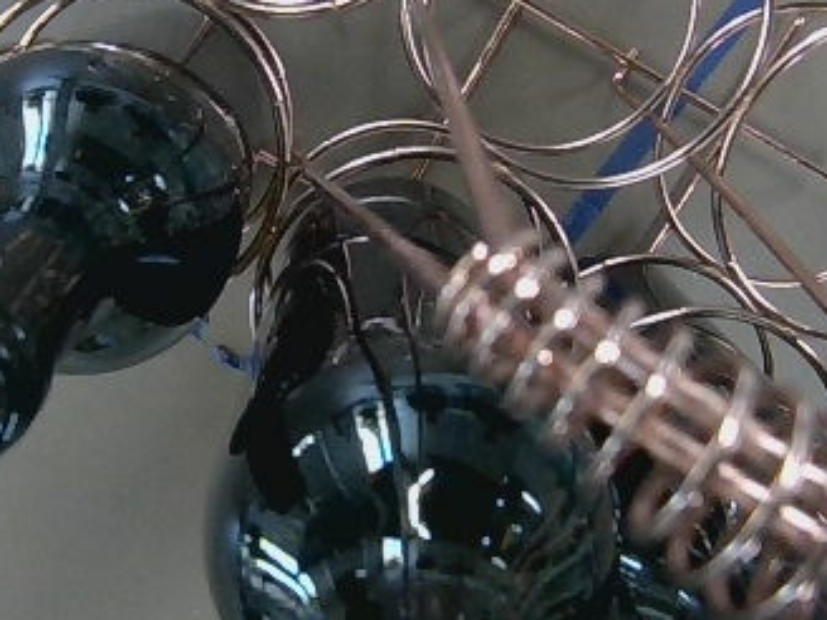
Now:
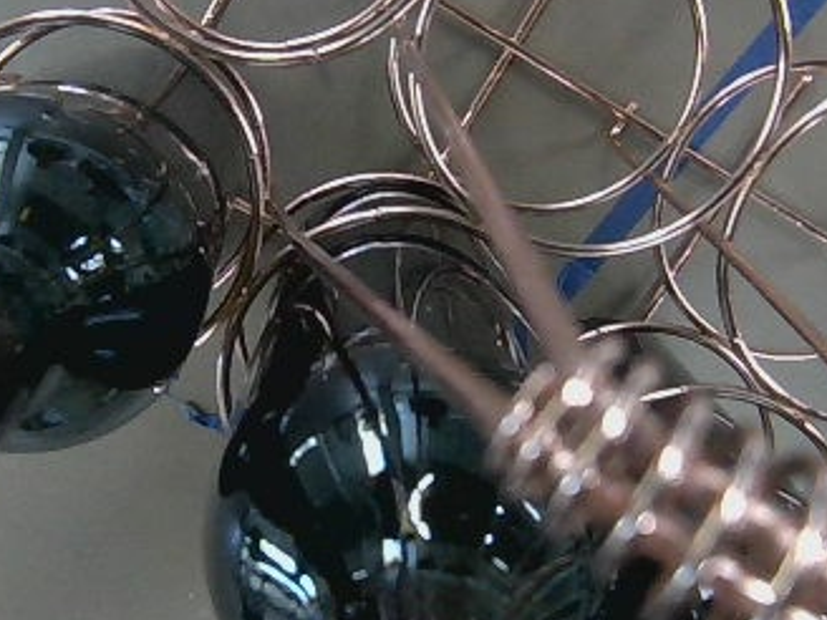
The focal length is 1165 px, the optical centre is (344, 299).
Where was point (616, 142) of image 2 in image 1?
[618, 86]
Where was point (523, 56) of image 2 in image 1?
[528, 7]
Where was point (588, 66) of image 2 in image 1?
[589, 16]
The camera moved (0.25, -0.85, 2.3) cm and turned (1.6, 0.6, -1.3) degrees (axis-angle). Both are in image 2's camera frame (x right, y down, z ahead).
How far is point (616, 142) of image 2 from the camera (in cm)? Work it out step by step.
In image 1: (618, 86)
Lens distortion: small
Without the rotation = (618, 86) rotated by (-1.6, -0.6, 1.3) degrees = (608, 126)
Disparity in y = 126 - 142 = -16 px
Pixels from centre = 126 - 299 = -173 px
Depth = (focal length · move down - pixels from centre · move ahead) / disparity = (1165 · (-0.85) - (-173) · 2.3) / (-16) = (-990.25 - (-397.9)) / (-16) = -592.35 / (-16) = 37.0 cm
